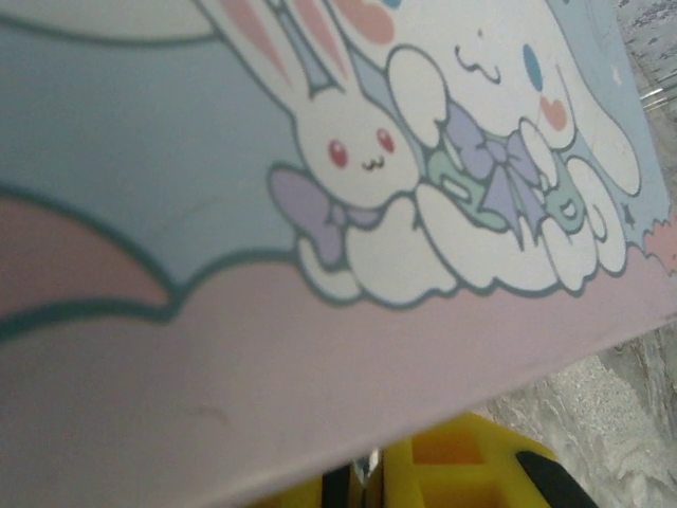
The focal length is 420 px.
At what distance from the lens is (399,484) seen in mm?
55

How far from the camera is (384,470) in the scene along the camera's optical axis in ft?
0.192

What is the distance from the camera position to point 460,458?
65 mm

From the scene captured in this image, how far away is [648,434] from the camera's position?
10.96 inches

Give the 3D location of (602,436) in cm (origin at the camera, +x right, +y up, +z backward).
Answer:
(14.9, -10.2, -23.0)

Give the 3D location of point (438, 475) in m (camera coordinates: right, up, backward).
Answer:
(0.014, -0.031, -0.058)

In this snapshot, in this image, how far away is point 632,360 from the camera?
0.947 ft

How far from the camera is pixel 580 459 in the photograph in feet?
0.677

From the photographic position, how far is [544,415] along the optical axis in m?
0.193

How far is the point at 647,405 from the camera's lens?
28.9cm

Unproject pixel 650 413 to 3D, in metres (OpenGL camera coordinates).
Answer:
(0.221, -0.112, -0.289)

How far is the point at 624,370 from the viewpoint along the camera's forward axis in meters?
0.275
